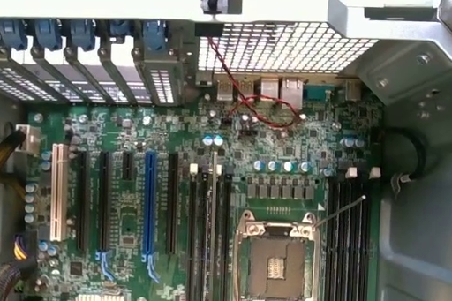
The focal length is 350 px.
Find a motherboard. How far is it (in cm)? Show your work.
Pixel: (168, 216)
Edge pixels: (38, 241), (377, 230)
Span in the image = √((377 - 38)² + (241 - 230)²) = 339 px
Physical span ≈ 31.0 cm
Depth = focal length · physical span / span in the image = 350 · 31.0 / 339 = 32.0 cm
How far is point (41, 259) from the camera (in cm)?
31.6
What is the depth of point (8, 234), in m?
0.304
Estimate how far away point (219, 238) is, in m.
0.315
